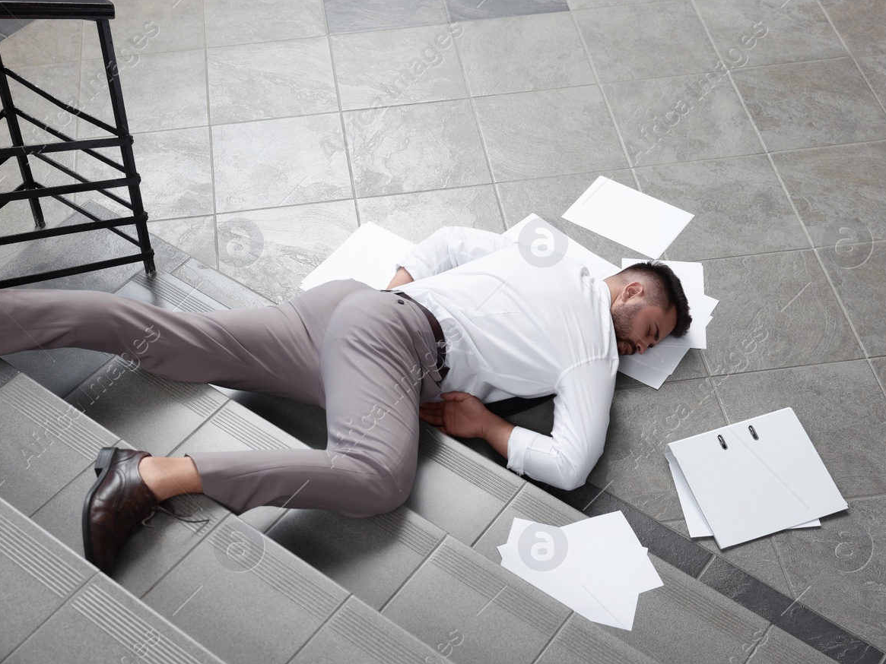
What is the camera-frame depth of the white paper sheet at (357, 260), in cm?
302.5
